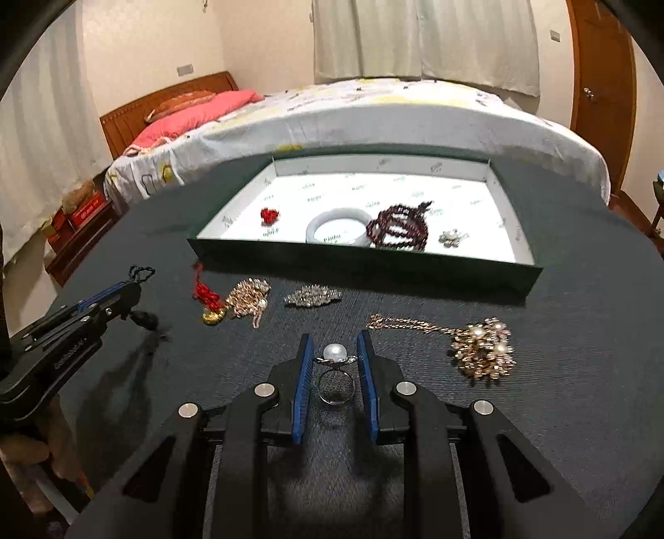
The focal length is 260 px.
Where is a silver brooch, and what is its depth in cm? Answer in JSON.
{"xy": [313, 295], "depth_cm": 19.4}
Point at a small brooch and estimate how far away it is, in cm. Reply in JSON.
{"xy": [452, 238], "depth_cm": 21.6}
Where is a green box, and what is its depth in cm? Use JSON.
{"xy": [365, 261], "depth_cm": 18.6}
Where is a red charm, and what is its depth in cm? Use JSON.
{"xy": [270, 214], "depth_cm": 27.7}
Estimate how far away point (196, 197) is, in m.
0.404
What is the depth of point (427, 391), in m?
0.073
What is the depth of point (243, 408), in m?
0.066
